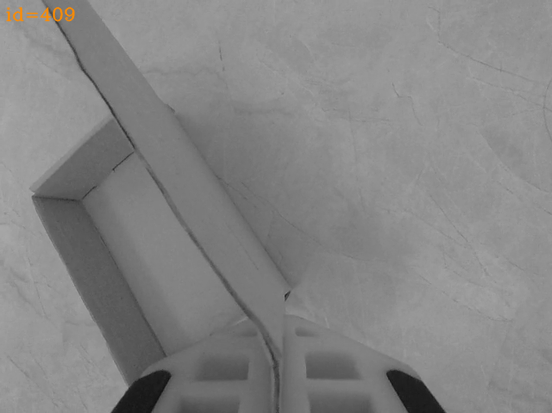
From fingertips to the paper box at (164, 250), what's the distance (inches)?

roughly 6.5 inches

